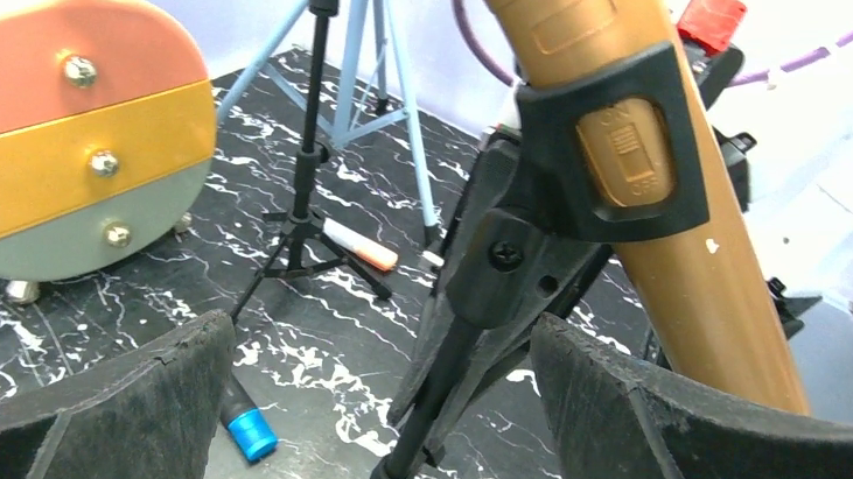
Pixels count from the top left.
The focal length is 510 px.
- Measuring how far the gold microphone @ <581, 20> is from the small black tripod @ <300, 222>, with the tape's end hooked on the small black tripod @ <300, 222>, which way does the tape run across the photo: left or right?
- Right
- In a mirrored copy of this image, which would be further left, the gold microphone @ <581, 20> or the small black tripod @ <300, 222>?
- The gold microphone
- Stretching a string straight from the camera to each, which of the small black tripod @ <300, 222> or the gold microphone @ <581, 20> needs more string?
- The small black tripod
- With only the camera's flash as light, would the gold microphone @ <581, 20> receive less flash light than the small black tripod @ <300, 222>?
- No
